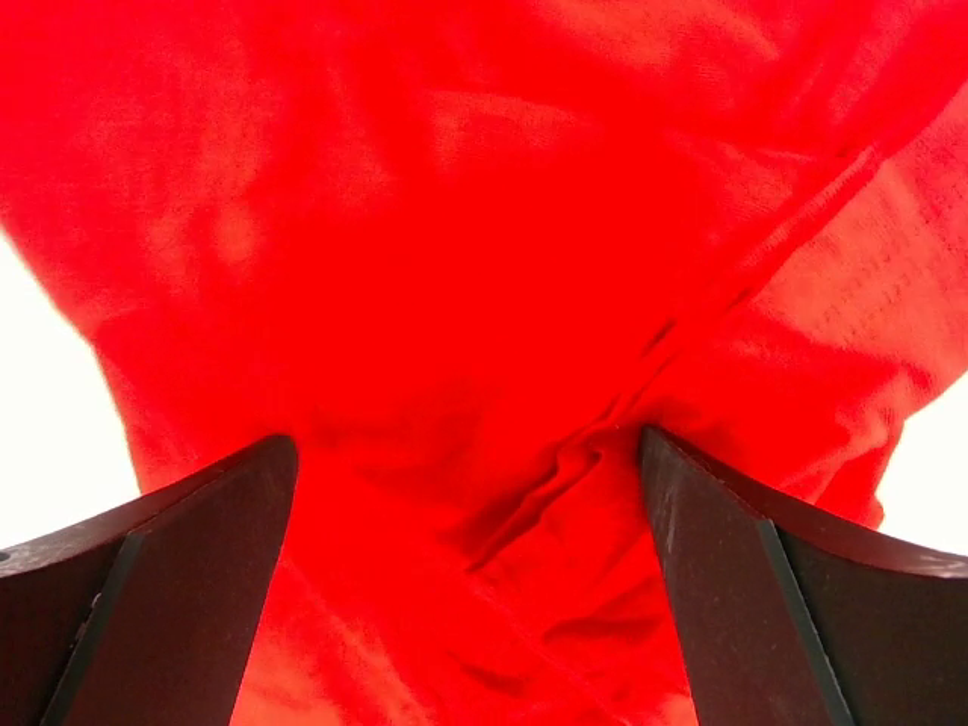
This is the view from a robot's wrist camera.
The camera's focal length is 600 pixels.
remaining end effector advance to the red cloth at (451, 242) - 2.9 cm
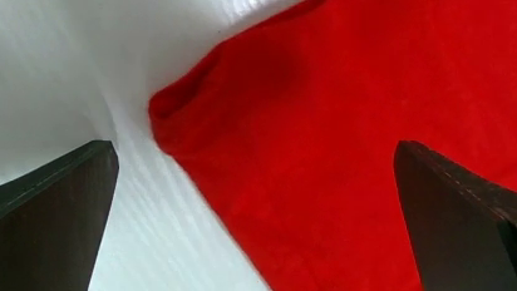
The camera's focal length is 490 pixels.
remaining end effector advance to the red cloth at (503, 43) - 6.5 cm
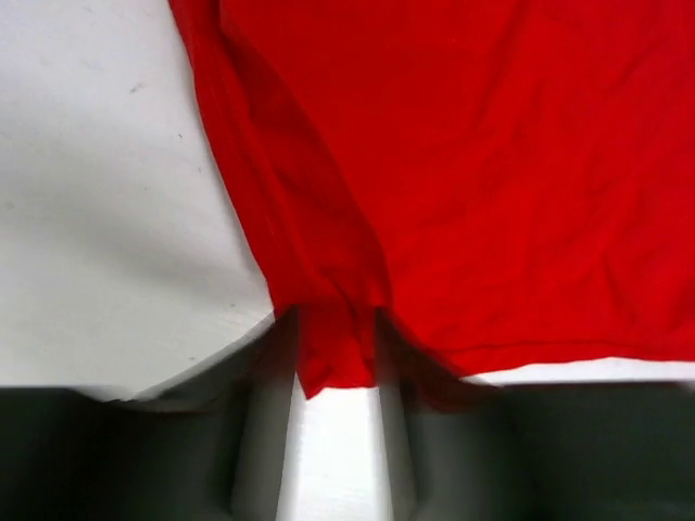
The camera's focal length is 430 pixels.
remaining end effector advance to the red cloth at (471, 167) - 5.6 cm
